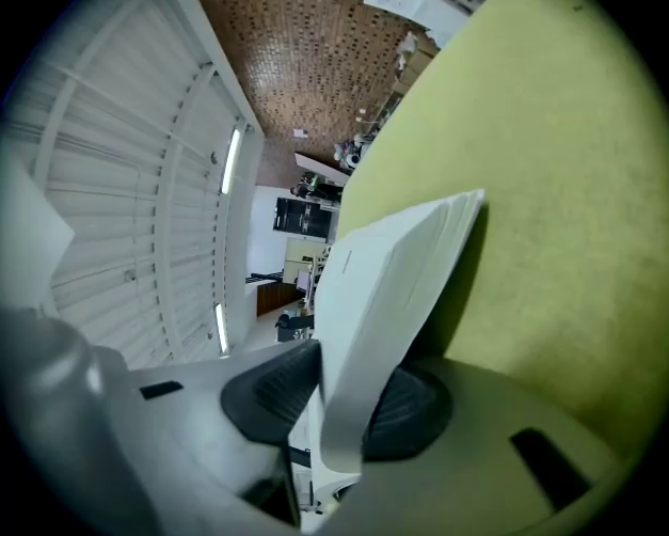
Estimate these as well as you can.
* **pixel column 291, row 172-pixel column 196, row 223 closer to camera:** Pixel column 196, row 223.
* **depth at pixel column 340, row 115:** 7.8ft.
* **pixel column 268, row 137-pixel column 212, row 170 closer to camera:** Pixel column 212, row 170.
